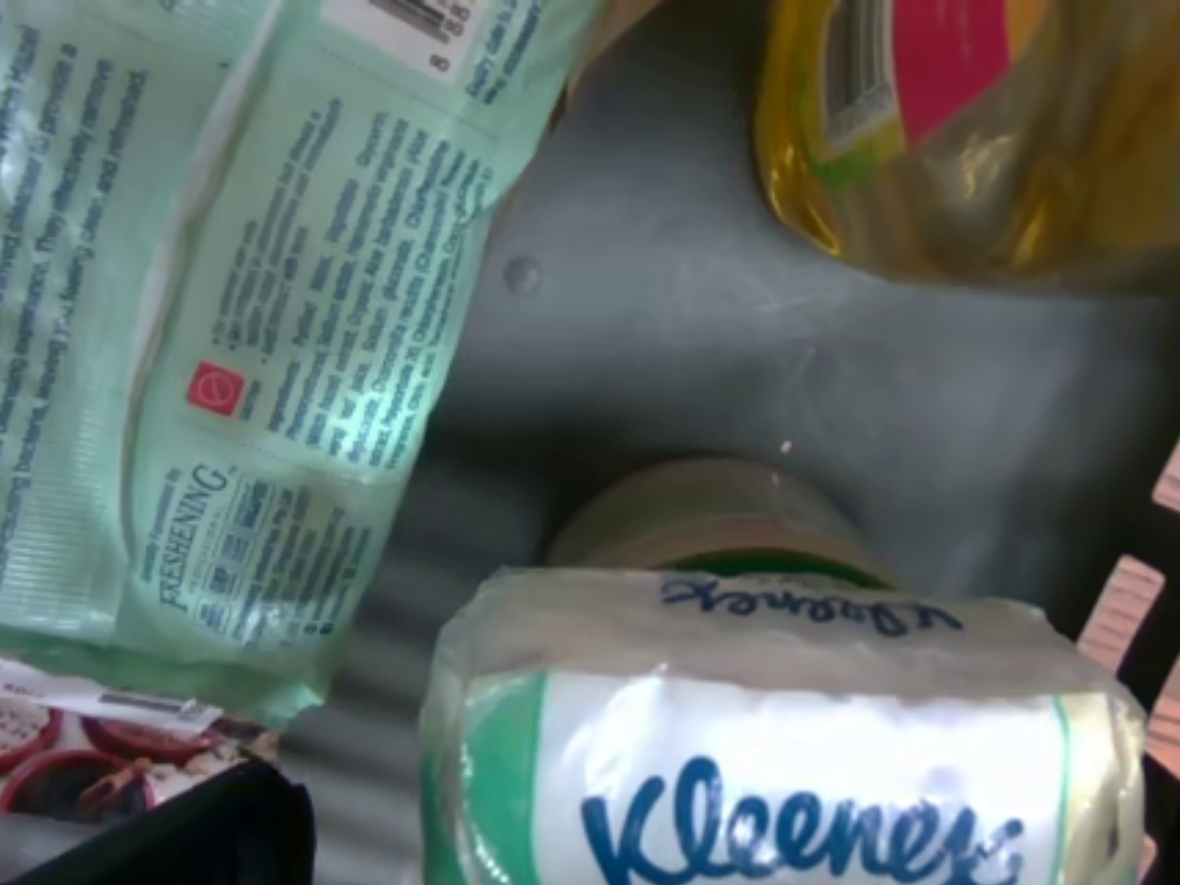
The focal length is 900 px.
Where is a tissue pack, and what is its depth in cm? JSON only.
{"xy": [778, 800], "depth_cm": 6.0}
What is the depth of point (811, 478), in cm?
17.2
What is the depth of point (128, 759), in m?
0.151
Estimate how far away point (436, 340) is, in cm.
11.0
